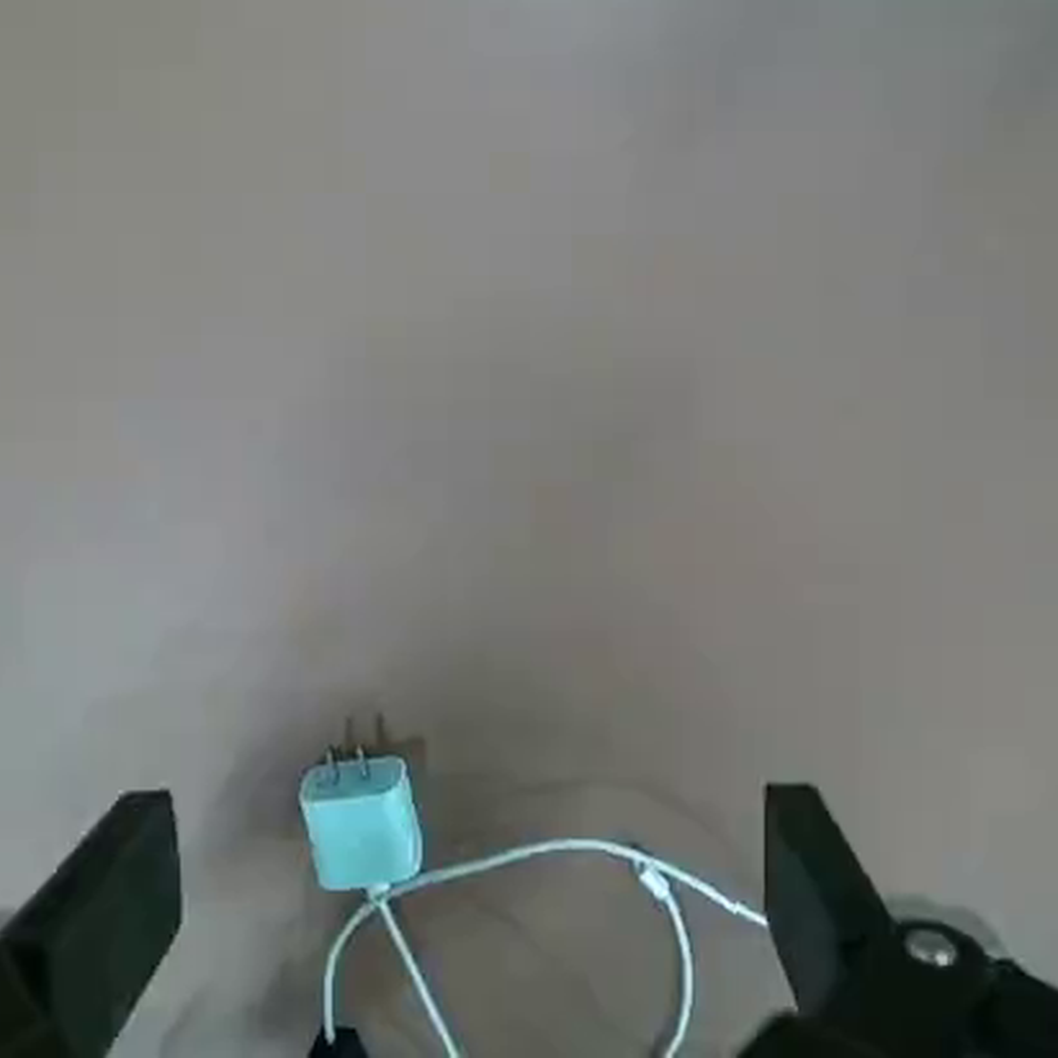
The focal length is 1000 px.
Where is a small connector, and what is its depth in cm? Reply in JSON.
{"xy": [361, 819], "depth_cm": 39.4}
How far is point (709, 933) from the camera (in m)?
0.44
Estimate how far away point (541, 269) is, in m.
0.36
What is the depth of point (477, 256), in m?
0.36
